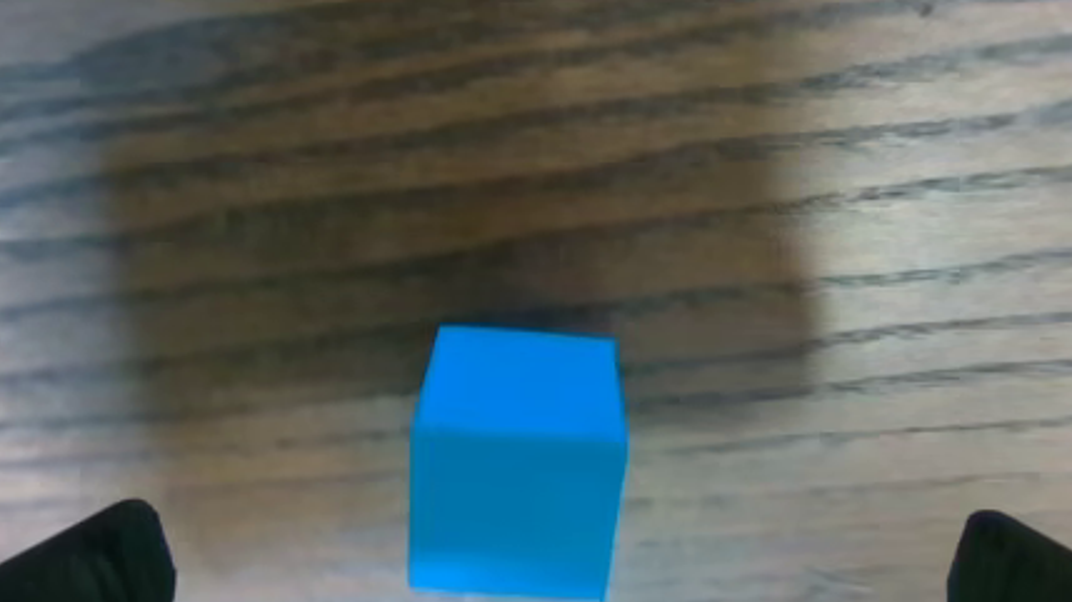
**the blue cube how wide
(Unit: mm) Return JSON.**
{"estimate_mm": 25}

